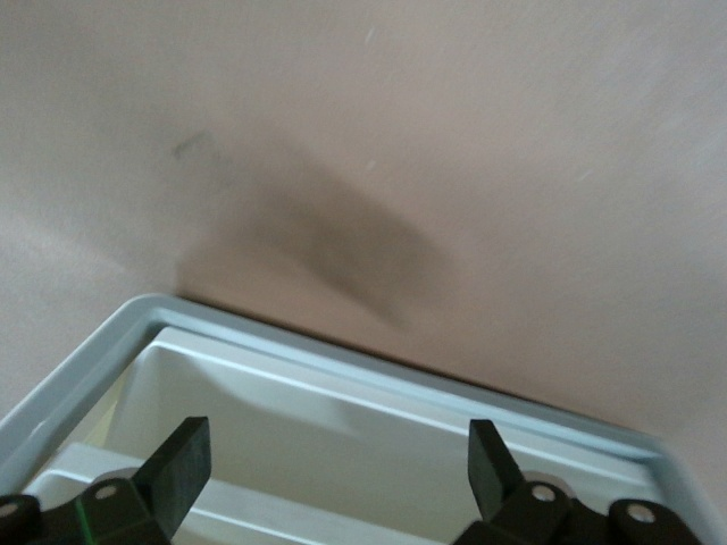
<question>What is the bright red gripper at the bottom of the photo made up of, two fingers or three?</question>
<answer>Two, but they're black, not red.</answer>
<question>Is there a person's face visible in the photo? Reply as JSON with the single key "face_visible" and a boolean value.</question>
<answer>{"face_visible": false}</answer>
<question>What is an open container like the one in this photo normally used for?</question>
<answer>Holding or storing things.</answer>
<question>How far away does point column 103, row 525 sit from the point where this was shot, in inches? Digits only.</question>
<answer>3.7</answer>
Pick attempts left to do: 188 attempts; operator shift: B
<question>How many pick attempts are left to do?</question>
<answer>There are 188 attempts left to do.</answer>
